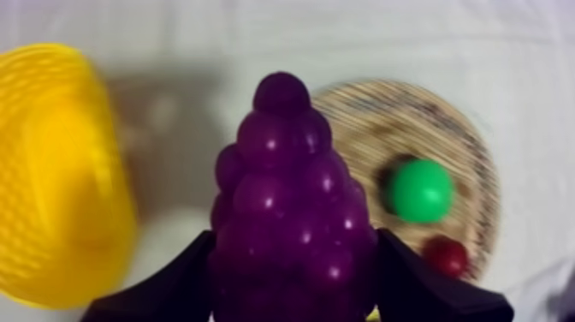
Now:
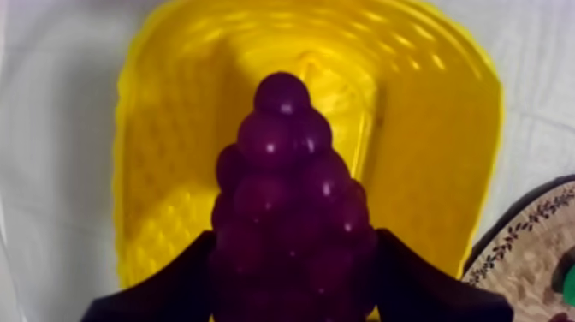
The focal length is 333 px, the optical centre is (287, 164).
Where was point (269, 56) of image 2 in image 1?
[43, 108]
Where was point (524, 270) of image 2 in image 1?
hidden
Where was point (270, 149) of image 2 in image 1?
moved
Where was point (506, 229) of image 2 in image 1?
hidden
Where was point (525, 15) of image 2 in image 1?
out of view
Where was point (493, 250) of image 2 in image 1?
hidden
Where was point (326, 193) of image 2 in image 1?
moved
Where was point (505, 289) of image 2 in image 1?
hidden
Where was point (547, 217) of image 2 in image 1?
hidden
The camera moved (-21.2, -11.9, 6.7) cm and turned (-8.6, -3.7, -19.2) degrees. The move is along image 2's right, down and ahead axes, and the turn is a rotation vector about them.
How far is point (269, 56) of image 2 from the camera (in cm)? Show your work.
Same point in image 1: (43, 108)
Lens distortion: too large to triangulate
Depth by eye: about 24.1 cm
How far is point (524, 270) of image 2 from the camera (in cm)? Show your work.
Same point in image 1: hidden, so can't triangulate
Depth by eye: about 28.7 cm
